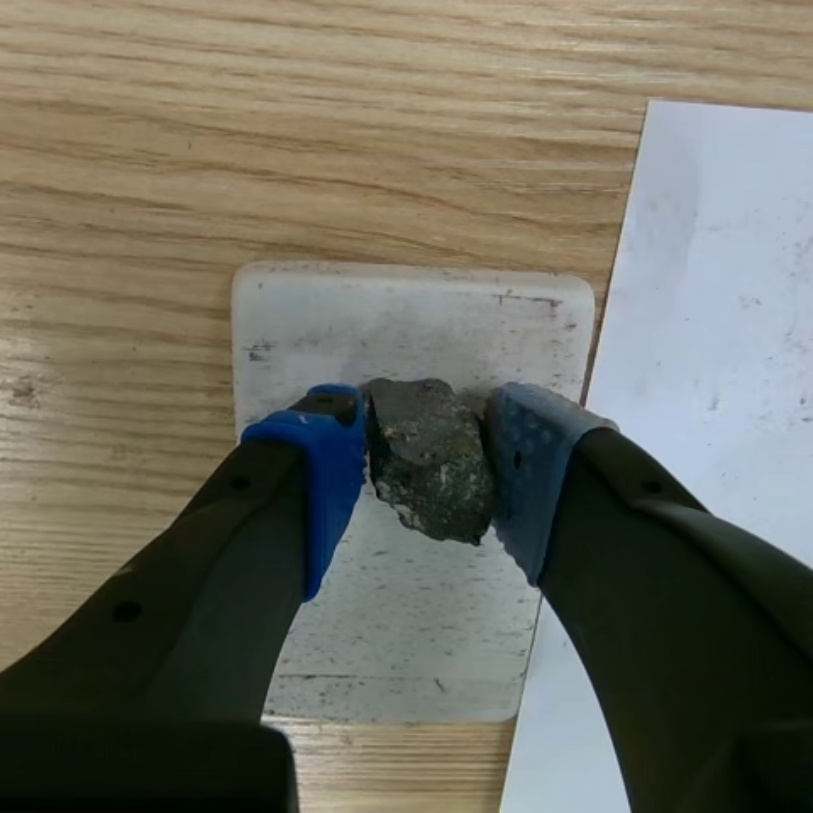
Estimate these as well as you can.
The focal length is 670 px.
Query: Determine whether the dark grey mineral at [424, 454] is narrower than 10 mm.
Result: no
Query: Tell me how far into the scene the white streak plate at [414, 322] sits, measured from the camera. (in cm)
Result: 11.1 cm
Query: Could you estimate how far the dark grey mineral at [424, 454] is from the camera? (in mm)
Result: 121 mm
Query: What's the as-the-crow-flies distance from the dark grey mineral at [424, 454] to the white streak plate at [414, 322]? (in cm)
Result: 2.5 cm
